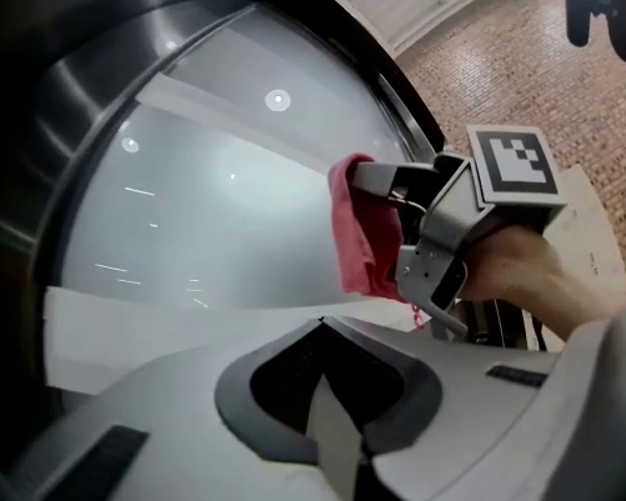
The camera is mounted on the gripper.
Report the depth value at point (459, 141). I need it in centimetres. 163.7
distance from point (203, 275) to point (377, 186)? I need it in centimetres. 14.9
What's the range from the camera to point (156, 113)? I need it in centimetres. 11.4
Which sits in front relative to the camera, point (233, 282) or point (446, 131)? point (233, 282)
